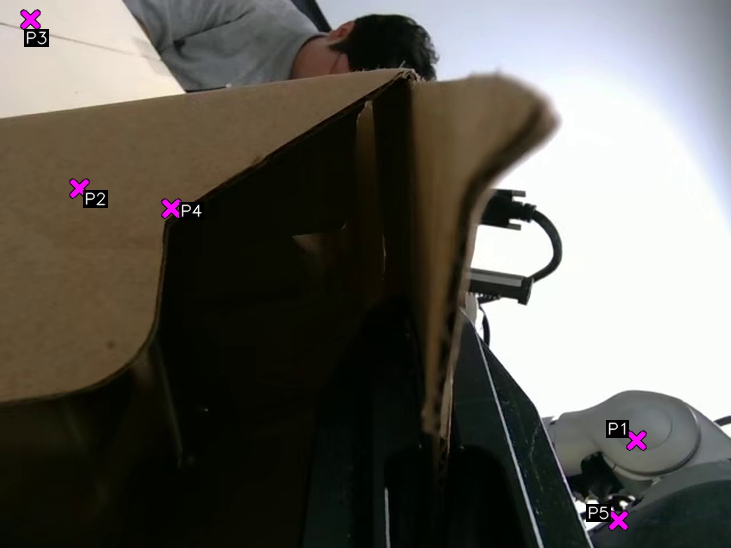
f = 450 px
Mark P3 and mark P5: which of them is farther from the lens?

It would be mark P3.

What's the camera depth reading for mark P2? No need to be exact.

About 7 centimetres.

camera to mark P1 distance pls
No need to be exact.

The camera is 30 centimetres from mark P1.

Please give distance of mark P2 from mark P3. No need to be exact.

My estimate is 39 centimetres.

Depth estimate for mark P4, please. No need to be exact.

Looks like 6 centimetres.

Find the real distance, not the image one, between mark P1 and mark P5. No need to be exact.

I get 5 centimetres.

